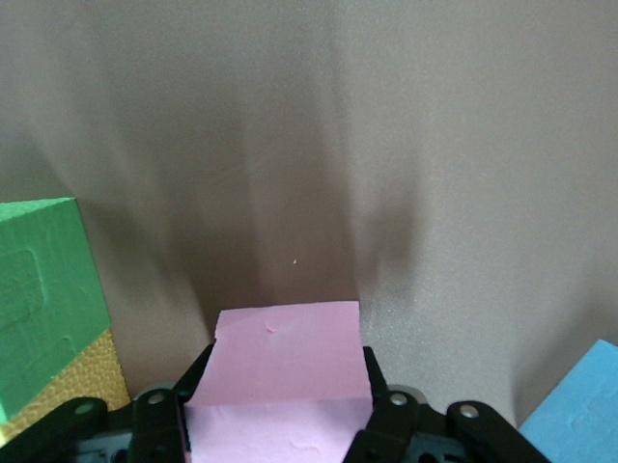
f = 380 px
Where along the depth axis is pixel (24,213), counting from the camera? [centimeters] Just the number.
13.1

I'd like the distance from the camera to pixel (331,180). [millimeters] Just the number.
148

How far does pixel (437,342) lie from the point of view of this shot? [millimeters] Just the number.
169

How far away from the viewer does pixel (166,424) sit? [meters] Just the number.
0.095

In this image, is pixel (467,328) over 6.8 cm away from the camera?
yes

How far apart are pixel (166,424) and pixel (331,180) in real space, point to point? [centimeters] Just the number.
9.9

